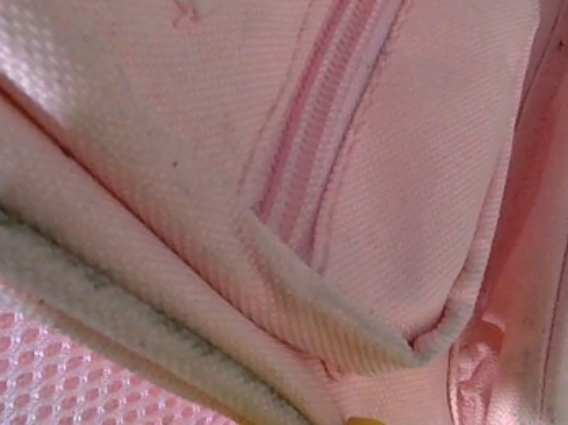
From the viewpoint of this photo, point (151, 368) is 72 millimeters away.
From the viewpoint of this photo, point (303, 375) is 81 millimeters away.
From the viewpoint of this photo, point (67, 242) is 63 millimeters away.
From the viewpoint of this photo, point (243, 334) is 75 millimeters away.
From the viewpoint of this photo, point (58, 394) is 96 millimeters away.
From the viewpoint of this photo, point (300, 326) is 82 millimeters away.
